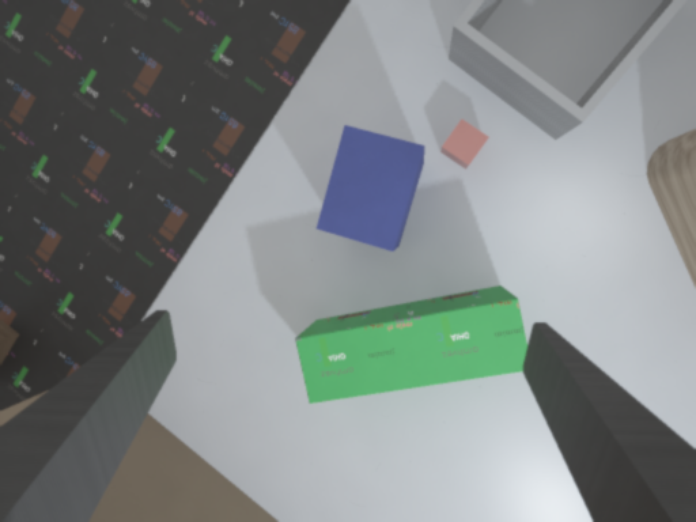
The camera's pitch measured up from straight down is 10°.
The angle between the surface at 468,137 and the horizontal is 0°.
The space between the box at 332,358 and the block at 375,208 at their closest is 2 in.
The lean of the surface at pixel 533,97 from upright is 0°.
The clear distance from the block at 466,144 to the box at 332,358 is 4 in.
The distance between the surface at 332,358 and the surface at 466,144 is 7 in.
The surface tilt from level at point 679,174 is 90°.
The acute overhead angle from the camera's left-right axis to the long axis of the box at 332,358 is 12°.
